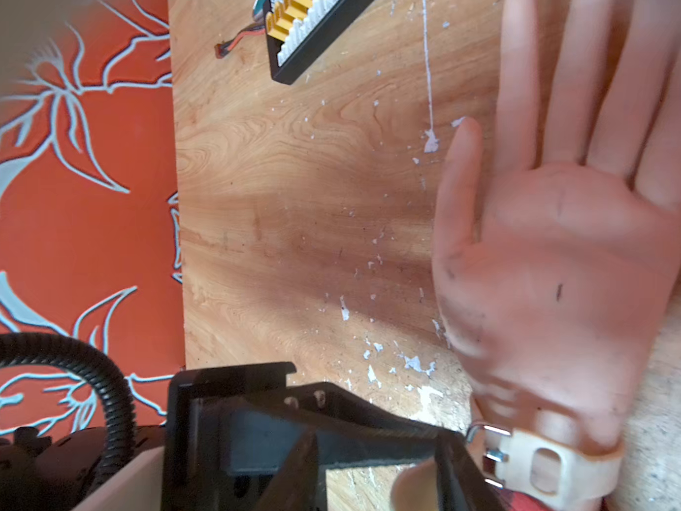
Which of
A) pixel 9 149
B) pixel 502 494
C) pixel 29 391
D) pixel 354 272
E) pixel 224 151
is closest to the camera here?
pixel 502 494

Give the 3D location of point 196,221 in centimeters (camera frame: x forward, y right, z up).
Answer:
(56.6, -22.7, 5.1)

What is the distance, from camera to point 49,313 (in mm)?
588

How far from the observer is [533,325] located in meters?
0.119

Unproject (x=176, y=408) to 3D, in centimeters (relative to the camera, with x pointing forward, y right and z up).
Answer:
(12.4, -5.7, -5.1)

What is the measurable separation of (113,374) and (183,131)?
1.776 feet

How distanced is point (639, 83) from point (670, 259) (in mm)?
60

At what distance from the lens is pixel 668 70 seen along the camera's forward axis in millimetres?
106

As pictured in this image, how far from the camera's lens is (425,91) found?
20.0 cm

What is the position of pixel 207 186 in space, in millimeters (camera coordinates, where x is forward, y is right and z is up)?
(519, -194, 95)

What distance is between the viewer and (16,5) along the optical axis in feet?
1.837

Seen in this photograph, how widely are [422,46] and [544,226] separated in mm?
138

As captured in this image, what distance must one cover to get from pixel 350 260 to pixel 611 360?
184mm

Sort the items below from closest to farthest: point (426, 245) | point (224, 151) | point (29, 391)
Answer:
point (426, 245) → point (224, 151) → point (29, 391)

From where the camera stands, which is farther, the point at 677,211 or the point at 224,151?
the point at 224,151

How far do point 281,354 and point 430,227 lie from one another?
23.4cm

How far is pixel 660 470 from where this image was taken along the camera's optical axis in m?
0.118

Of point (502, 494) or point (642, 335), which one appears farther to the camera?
point (502, 494)

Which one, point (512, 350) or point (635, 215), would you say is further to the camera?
point (512, 350)

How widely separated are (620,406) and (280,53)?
32.3cm

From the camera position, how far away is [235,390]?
139 millimetres

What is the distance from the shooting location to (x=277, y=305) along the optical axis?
0.369 m

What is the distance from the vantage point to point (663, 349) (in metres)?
0.116
